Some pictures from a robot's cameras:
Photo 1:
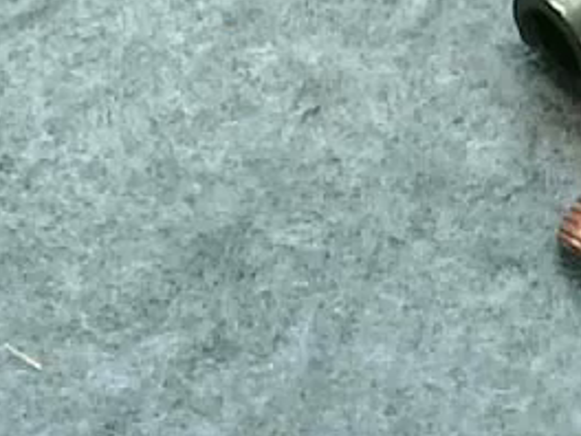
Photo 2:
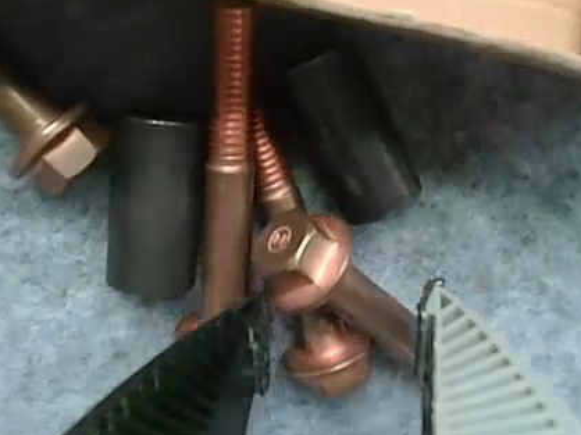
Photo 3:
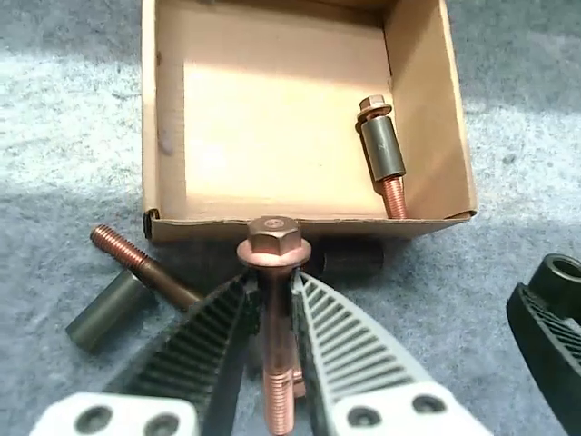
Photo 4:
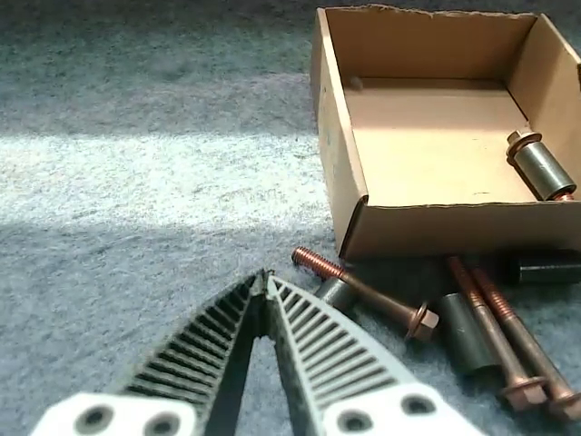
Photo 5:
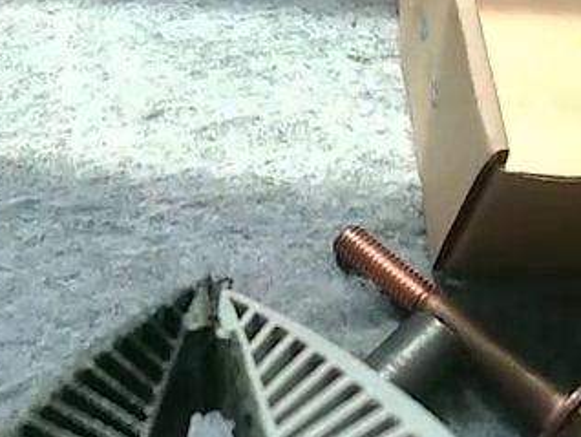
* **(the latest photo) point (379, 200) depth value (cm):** 23
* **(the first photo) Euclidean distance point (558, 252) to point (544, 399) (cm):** 2
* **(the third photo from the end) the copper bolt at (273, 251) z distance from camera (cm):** 12
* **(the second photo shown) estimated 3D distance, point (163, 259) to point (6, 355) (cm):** 5
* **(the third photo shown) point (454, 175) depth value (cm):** 20
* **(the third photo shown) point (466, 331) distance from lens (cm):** 24
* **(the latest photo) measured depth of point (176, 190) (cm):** 22
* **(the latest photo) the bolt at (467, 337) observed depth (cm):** 20
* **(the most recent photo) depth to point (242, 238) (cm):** 22
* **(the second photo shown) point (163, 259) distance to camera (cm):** 13
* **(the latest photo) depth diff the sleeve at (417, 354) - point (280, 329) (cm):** 7
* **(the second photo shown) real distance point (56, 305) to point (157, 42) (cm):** 6
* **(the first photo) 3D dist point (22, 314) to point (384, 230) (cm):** 5
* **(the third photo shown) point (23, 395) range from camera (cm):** 17
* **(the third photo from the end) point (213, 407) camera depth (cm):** 8
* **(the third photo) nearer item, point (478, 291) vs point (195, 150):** point (195, 150)
